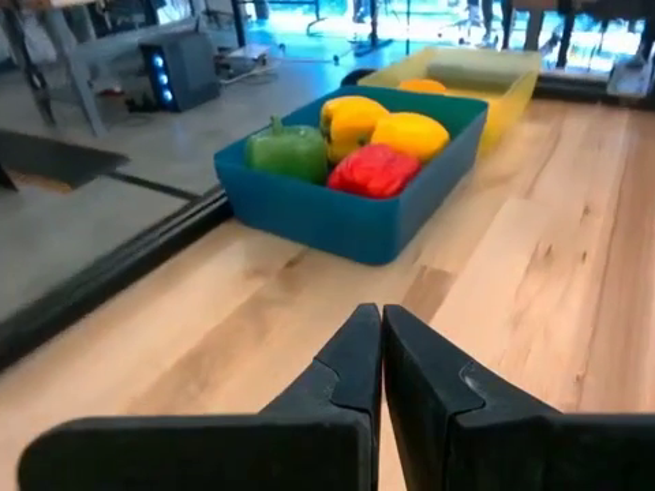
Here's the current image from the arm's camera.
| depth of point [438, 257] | 37 cm. |
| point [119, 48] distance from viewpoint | 305 cm. |
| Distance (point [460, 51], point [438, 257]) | 51 cm. |
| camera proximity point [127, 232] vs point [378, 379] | Point [378, 379]. |
